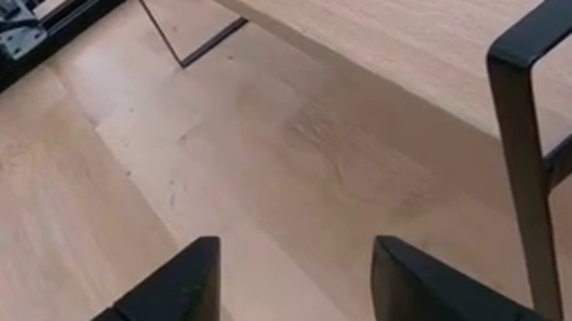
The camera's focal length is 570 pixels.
distance from point (20, 213) to point (18, 18), in centimetres? Digits only.
35.8
How far into the scene is point (18, 18), counting from the camera, in centimetres? Digits only.
71.5
Does the camera see point (251, 6) at a greater distance than point (446, 158)? Yes or no?
No.
Could you estimate how much farther point (427, 148) is from the camera than point (557, 25), in centimetres? Digits only.
23.3
100 cm: is point (202, 106) farther than that from the camera? Yes or no?
No.
distance from camera to point (20, 213), in centimetres? Digits only.
47.0
distance point (446, 158) and point (202, 106)
Report lengths in centimetres. Digits only.
21.6
